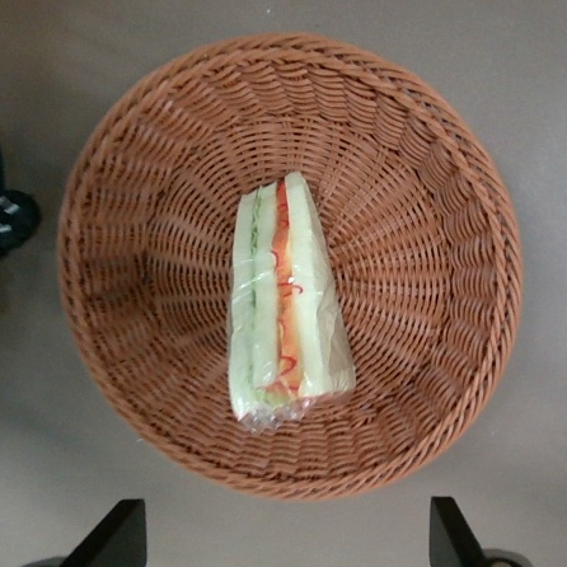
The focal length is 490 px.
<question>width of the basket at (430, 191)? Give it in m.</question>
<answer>Something like 0.290 m.</answer>
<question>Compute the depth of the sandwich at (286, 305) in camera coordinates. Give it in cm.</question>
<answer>It's roughly 26.6 cm from the lens.</answer>
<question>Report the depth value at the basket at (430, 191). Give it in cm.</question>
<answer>The basket at (430, 191) sits about 32.8 cm away.</answer>
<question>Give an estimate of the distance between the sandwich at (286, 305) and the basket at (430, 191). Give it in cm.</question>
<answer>13.1 cm or so.</answer>
